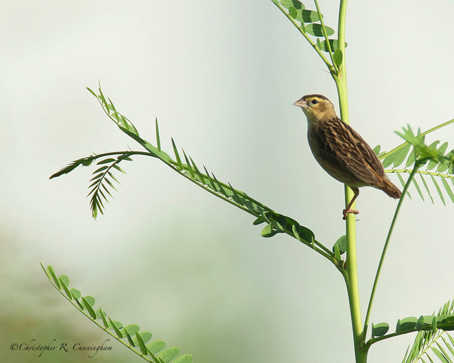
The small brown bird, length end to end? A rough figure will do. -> ~14 centimetres
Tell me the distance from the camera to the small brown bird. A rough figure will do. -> ~71 centimetres
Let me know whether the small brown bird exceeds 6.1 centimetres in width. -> no
